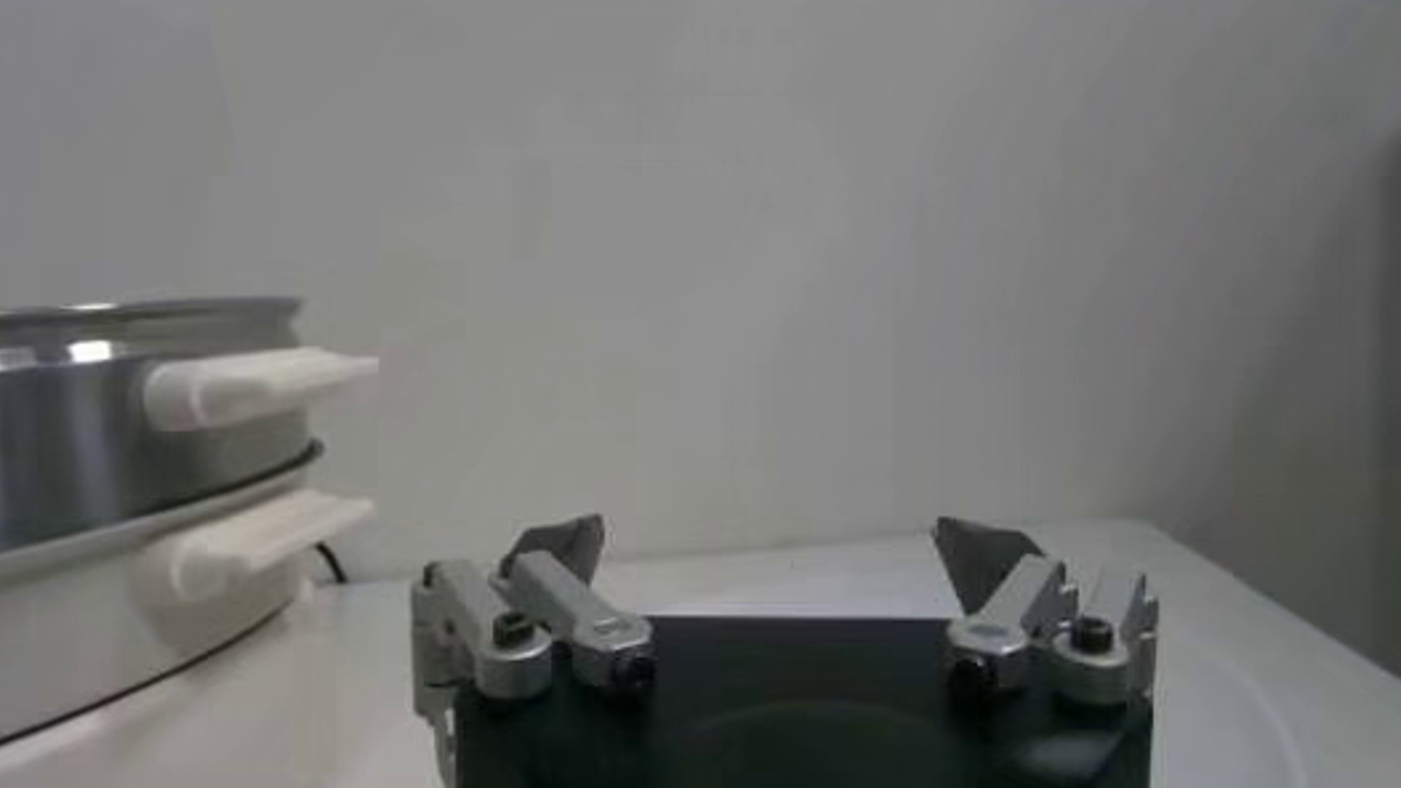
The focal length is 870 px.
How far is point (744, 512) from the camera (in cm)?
68.9
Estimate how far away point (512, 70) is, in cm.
67.1
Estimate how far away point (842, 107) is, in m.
0.668
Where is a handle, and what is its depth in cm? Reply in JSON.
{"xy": [222, 390], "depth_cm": 30.3}
